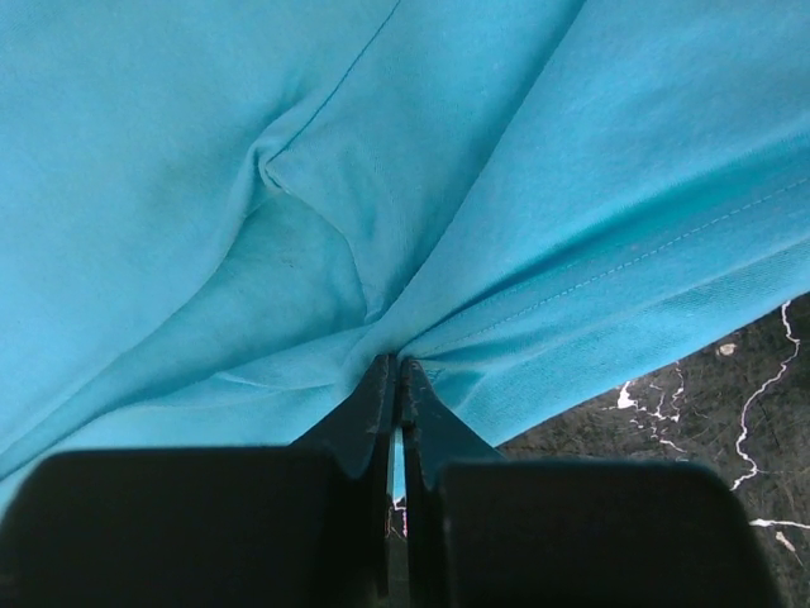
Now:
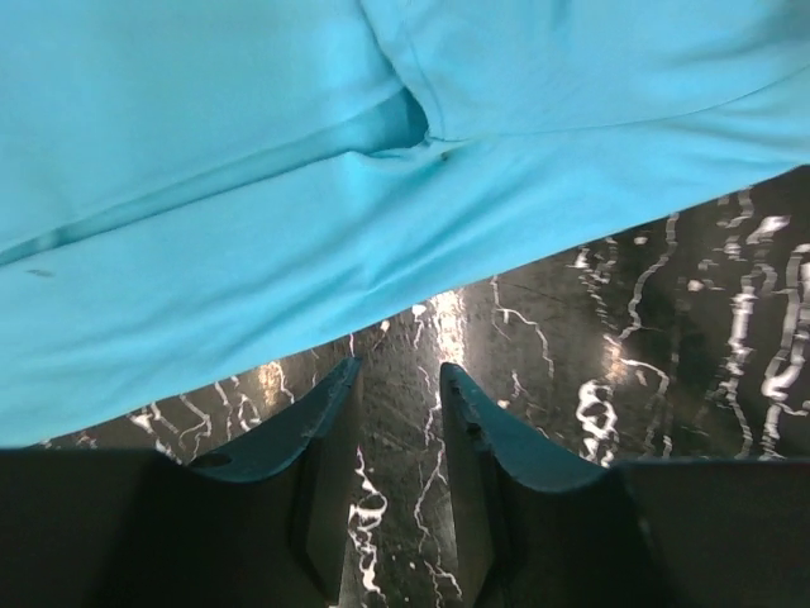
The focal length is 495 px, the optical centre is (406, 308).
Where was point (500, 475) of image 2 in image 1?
on the gripper
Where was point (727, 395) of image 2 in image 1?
out of view
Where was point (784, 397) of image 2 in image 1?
out of view
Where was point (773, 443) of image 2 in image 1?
out of view
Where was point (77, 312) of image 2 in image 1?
hidden
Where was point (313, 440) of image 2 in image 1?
on the gripper
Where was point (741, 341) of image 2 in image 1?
out of view
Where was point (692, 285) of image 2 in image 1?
out of view
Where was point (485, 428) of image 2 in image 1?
on the gripper
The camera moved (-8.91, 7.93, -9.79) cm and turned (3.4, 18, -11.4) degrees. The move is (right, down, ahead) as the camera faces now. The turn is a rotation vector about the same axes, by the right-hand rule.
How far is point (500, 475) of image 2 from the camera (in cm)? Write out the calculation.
Match in image 1: it moves with the camera, so can't triangulate
Depth by eye: about 6.7 cm
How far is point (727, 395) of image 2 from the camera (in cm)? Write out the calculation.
Match in image 1: out of view, so can't triangulate
Depth by eye: about 32.5 cm
